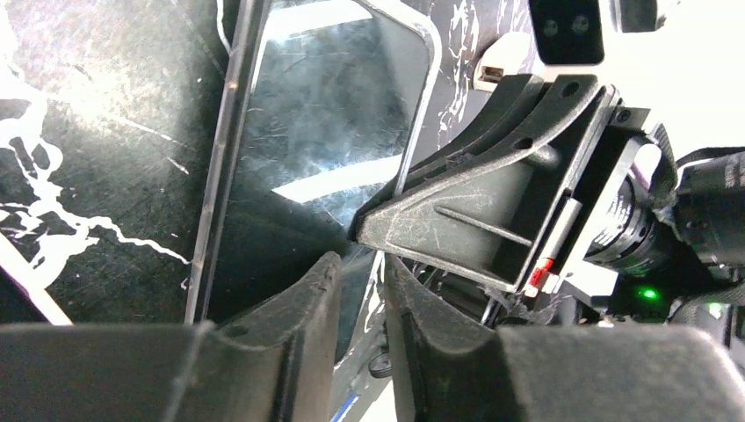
With the gripper as reference, the phone at pixel (307, 141) sits to the left.
In the pointing direction, the distance still to close between the jaws and the phone at pixel (307, 141) is two centimetres.
